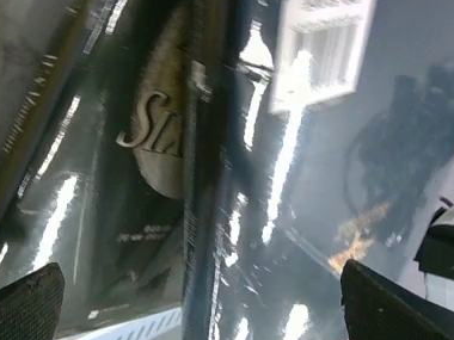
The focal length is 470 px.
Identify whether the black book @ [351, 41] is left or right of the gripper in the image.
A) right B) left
A
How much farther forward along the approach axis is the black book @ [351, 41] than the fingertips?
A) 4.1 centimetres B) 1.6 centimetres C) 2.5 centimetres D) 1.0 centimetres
A
